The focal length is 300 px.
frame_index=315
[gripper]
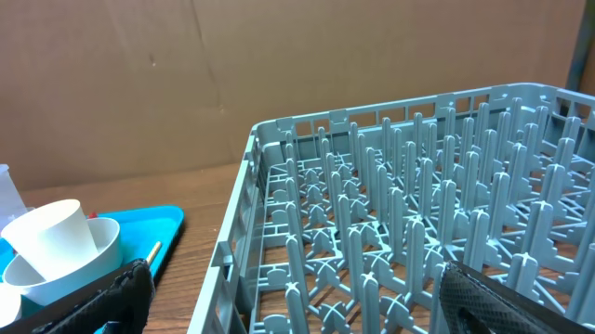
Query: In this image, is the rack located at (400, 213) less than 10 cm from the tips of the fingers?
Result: no
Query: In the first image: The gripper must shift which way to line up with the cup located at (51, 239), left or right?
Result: left
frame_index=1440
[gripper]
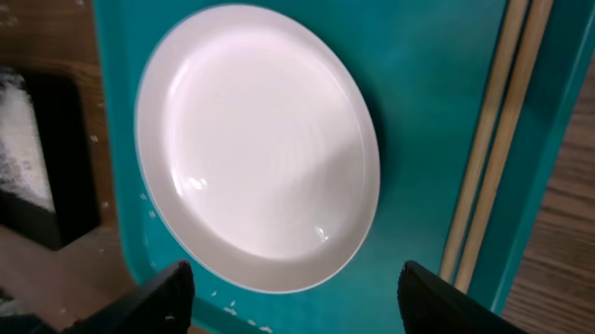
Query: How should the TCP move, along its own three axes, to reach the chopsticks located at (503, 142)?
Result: right: 9.9 cm, then up: 2.2 cm, then forward: 6.3 cm
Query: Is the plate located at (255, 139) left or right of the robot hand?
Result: left
